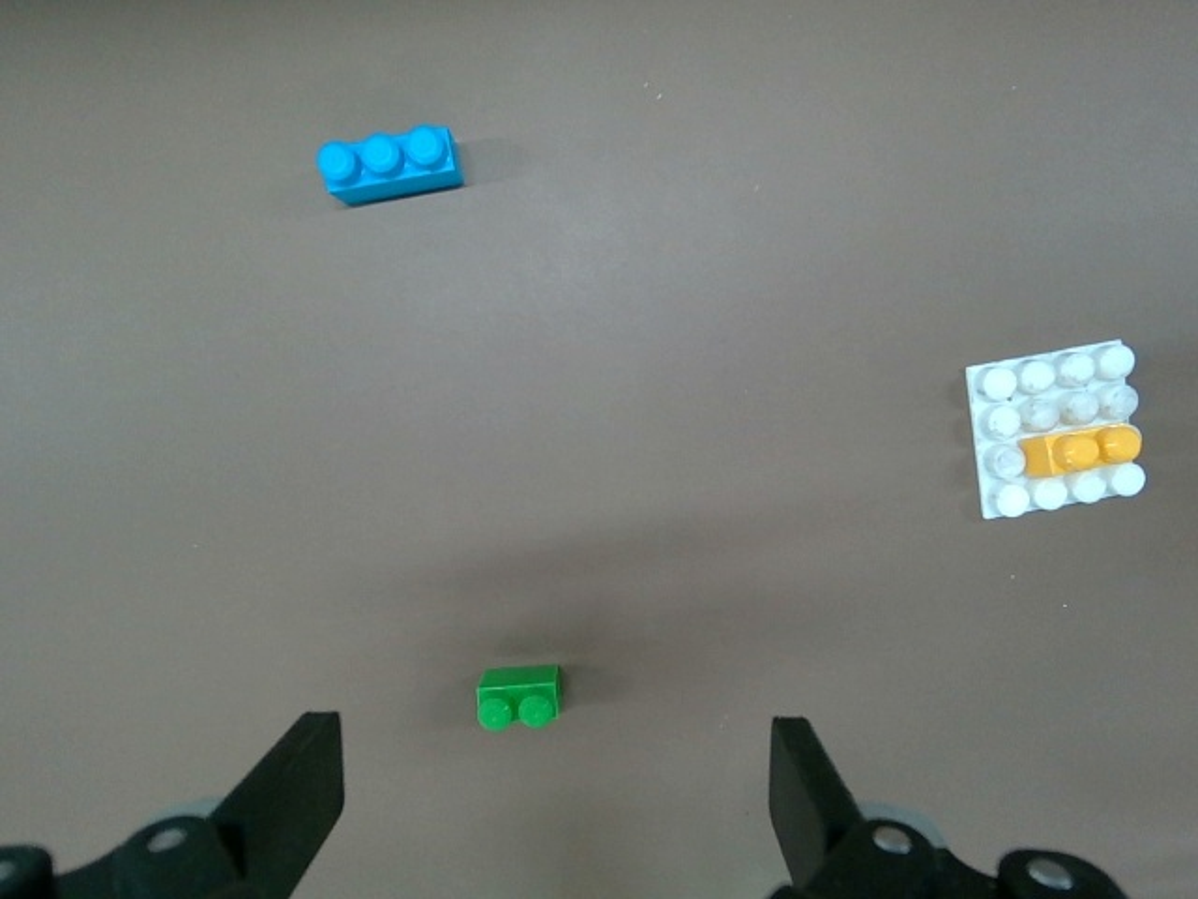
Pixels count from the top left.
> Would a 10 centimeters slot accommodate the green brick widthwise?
Yes
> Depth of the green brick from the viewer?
56.2 centimeters
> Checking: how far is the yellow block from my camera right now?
53.8 centimeters
